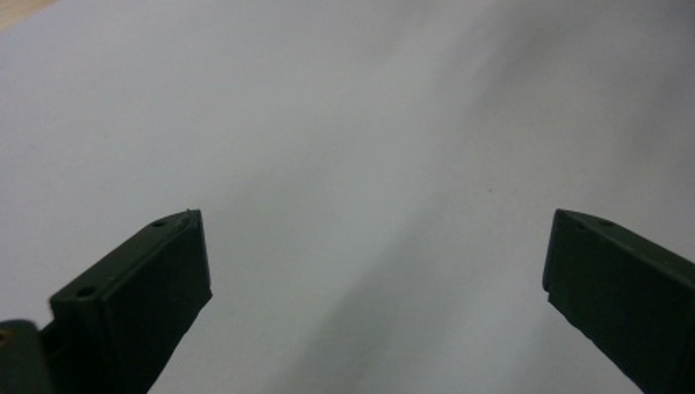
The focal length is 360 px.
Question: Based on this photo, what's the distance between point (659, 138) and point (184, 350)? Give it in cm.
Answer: 26.7 centimeters.

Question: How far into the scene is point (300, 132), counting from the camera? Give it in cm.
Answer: 20.9 centimeters.

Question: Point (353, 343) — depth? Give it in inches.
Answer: 5.9 inches.

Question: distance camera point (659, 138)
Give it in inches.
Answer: 7.7 inches.

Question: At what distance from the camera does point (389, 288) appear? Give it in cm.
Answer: 16.1 centimeters.

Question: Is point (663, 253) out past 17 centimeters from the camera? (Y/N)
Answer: N.

